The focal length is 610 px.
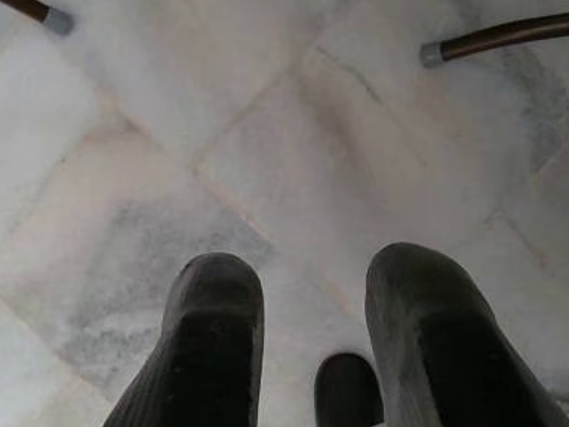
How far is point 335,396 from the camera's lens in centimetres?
60.7

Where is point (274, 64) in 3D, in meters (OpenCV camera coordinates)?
(-0.011, -0.167, 0.690)

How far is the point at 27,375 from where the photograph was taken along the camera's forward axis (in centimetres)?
64.8

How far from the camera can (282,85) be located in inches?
27.01

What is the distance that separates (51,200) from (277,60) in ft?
0.983

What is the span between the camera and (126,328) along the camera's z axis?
0.651 m

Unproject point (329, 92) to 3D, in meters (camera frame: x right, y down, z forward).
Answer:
(0.050, -0.134, 0.684)

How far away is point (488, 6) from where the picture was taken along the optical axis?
2.284ft

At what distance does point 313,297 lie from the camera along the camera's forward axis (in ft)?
2.135

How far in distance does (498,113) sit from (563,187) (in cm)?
10.7

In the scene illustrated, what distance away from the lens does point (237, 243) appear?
2.166ft

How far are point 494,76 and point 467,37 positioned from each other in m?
0.070

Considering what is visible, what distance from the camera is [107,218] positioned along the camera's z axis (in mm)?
668

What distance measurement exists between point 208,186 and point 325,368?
0.774 ft

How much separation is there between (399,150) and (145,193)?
0.933 feet

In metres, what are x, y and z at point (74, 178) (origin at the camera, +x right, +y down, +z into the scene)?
(-0.235, -0.039, 0.675)

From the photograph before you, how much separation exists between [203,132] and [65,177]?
0.163 metres

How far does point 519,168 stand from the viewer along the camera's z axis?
0.667 meters
